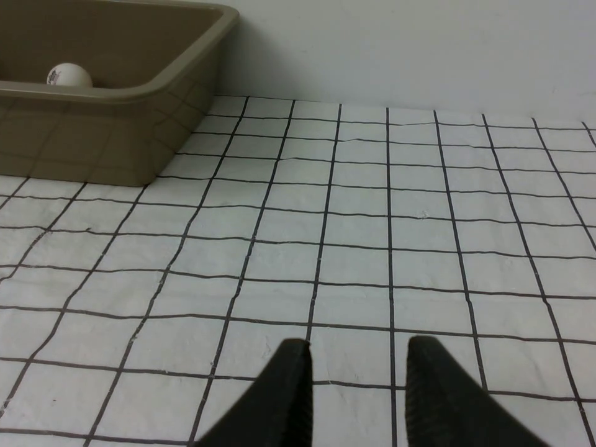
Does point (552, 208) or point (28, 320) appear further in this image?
point (552, 208)

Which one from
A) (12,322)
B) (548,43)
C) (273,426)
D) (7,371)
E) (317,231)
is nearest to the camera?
(273,426)

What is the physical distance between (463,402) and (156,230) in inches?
13.78

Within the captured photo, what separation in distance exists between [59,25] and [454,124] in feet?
1.301

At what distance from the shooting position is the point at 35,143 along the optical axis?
1.436 feet

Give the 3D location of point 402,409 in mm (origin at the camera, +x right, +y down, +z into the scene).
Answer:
(53, 94, 281)

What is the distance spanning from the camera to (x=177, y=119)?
473 millimetres

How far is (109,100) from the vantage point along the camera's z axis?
37.9 centimetres

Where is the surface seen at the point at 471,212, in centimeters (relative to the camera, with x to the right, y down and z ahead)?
(13.3, -0.8, 42.3)

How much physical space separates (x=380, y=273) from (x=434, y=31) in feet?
0.910

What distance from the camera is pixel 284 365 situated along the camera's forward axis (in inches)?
3.95

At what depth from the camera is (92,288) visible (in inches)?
14.22

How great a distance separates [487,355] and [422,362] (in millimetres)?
229

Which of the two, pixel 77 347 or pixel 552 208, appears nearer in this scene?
pixel 77 347

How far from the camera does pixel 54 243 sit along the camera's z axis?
0.400 metres

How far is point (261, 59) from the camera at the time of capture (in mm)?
578

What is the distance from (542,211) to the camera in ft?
1.388

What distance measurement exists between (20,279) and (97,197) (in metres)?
0.096

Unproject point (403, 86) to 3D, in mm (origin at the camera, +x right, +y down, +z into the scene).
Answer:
(106, -139, 566)

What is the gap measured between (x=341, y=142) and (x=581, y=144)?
22.5 cm

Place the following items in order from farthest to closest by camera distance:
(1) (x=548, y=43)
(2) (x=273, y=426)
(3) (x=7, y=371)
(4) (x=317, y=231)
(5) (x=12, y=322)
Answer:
(1) (x=548, y=43) → (4) (x=317, y=231) → (5) (x=12, y=322) → (3) (x=7, y=371) → (2) (x=273, y=426)

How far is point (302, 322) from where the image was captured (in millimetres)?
332

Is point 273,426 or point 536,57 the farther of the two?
point 536,57
